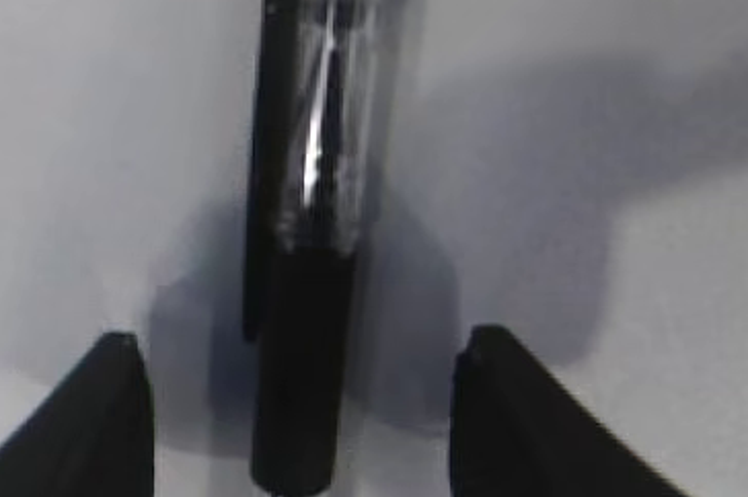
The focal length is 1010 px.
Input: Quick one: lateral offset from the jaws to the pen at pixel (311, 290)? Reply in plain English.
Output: My estimate is 0.2 centimetres to the right.
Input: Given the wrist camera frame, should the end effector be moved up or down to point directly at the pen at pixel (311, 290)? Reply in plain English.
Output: It has to go up to point at the pen at pixel (311, 290).
